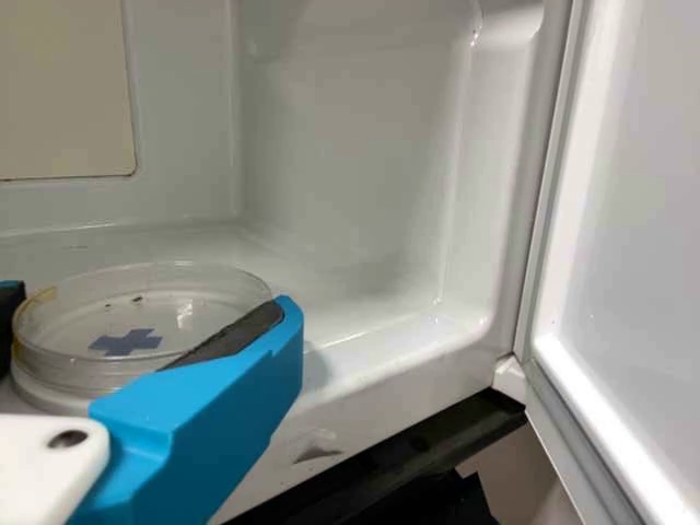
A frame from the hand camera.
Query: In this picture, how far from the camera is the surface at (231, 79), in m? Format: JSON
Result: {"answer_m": 0.381}
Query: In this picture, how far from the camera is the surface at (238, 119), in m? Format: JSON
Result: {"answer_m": 0.391}
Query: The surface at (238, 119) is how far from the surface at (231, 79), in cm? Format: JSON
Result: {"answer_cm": 3.0}
